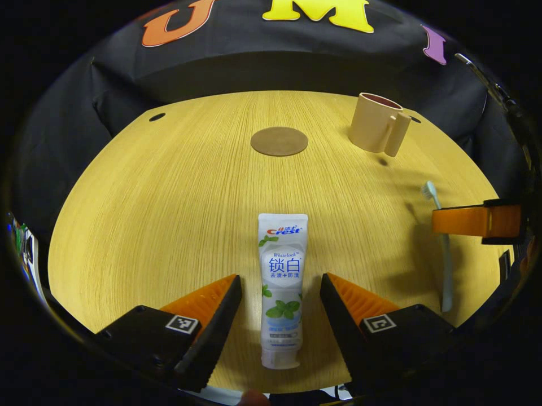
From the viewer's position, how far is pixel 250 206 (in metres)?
0.18

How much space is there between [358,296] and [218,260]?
116 mm

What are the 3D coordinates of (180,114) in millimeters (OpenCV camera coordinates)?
(-225, -246, 347)

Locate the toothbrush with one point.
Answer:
(446, 270)

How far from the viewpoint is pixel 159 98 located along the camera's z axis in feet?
1.32

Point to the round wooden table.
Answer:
(161, 214)

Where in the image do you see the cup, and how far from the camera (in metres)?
(375,123), 0.193 metres

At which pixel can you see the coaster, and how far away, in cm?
[279, 141], 24.5 cm

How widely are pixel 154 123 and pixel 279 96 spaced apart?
32.4 cm

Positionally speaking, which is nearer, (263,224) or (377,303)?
(377,303)

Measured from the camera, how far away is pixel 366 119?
0.20 m

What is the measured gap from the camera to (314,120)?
0.29 meters

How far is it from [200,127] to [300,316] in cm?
34.9

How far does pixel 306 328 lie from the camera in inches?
4.15

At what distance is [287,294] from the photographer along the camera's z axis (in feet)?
0.36

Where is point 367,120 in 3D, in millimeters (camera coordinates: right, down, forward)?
(133, -133, 199)

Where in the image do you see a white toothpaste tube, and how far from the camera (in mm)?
(282,282), 114 mm

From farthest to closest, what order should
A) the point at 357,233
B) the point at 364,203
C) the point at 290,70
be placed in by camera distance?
the point at 290,70 → the point at 364,203 → the point at 357,233

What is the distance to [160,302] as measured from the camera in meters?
0.12

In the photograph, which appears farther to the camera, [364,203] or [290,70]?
[290,70]

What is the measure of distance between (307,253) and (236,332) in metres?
0.10

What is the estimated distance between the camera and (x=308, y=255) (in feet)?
0.48
